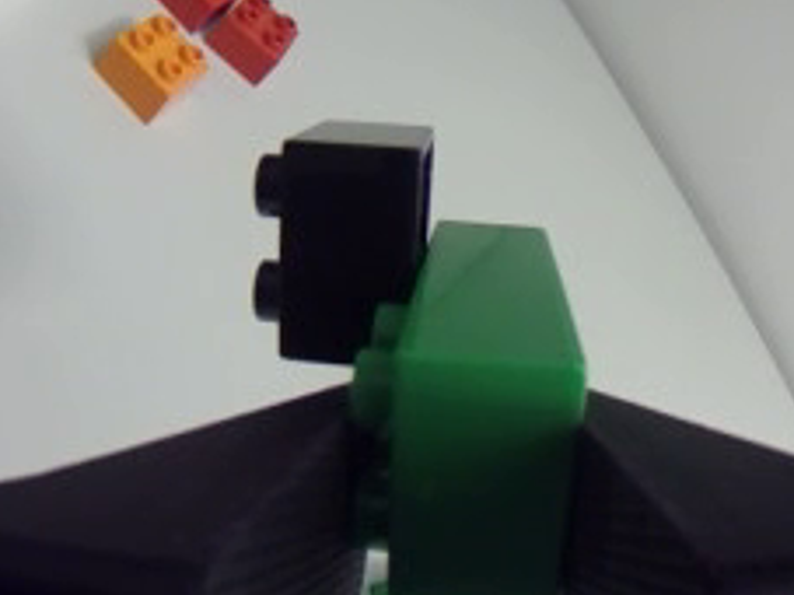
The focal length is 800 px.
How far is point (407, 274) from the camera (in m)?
0.107
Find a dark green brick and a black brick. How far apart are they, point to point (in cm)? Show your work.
Dark green brick: at (473, 421), depth ≈ 7.6 cm
Black brick: at (344, 243), depth ≈ 10.6 cm
Offset across the image ≈ 2.3 cm
Depth offset = 10.6 - 7.6 = 3.0 cm
Distance = √(offset across the image² + depth offset²) = √(2.3² + 3.0²) = 3.8 cm
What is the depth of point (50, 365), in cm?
20.5
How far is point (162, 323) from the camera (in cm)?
24.5
